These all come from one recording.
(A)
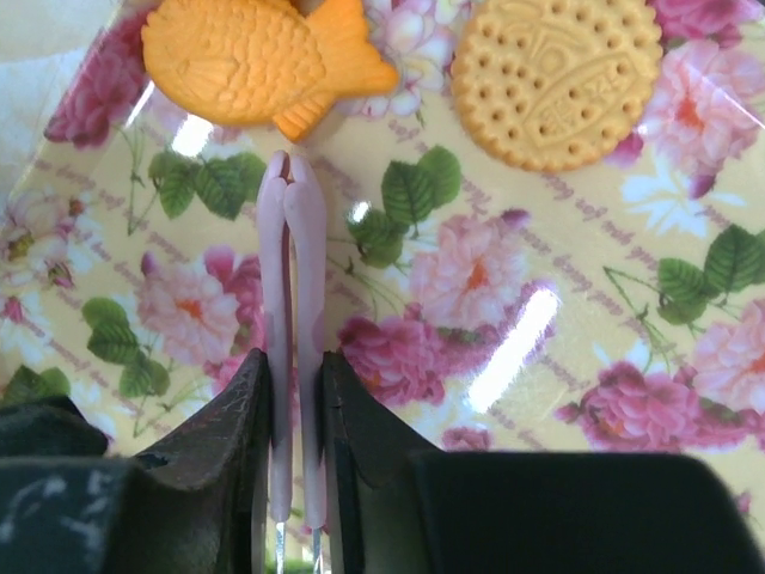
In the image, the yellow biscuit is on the right.
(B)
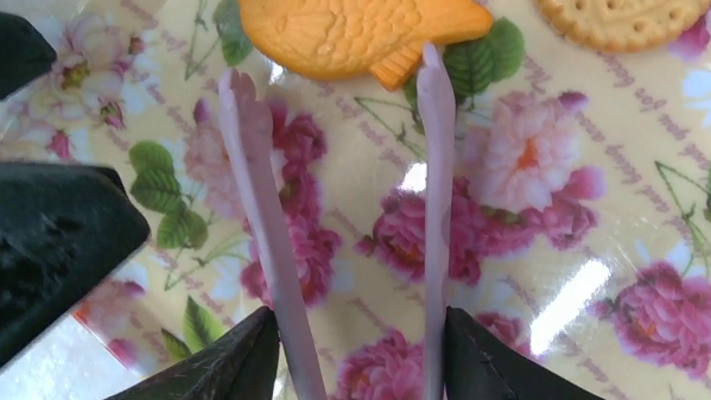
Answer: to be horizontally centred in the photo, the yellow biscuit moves left.
